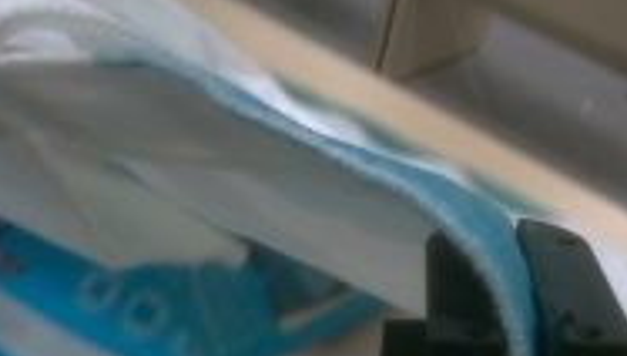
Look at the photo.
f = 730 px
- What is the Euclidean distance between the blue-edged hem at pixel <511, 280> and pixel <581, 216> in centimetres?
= 45.6
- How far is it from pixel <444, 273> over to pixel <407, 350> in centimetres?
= 1.3
